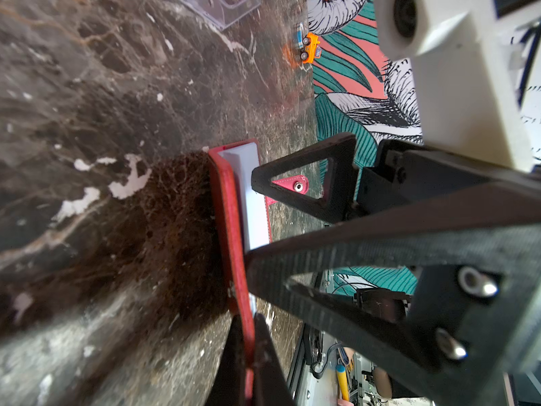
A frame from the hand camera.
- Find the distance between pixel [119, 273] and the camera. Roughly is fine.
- 8 cm.
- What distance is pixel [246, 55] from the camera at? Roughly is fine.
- 20 cm.
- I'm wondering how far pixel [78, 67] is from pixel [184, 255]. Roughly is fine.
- 9 cm.
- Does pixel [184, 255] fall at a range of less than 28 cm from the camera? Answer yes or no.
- Yes.
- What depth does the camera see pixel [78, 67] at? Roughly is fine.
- 7 cm.
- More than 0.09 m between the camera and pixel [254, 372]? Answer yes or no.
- No.
